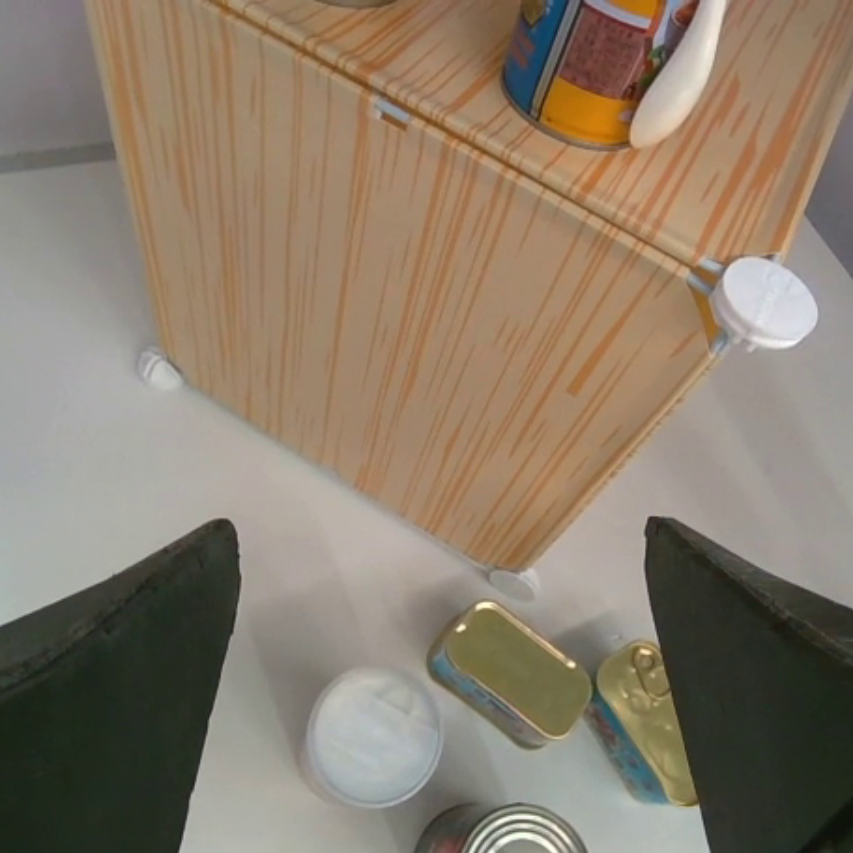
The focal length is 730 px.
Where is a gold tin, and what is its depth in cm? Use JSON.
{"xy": [489, 659], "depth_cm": 45.3}
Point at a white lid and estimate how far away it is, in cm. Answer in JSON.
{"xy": [767, 309], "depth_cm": 24.8}
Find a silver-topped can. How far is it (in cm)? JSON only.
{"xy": [479, 850], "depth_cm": 35.2}
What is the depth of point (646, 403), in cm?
31.8
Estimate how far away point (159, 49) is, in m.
0.305
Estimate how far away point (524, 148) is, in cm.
26.6
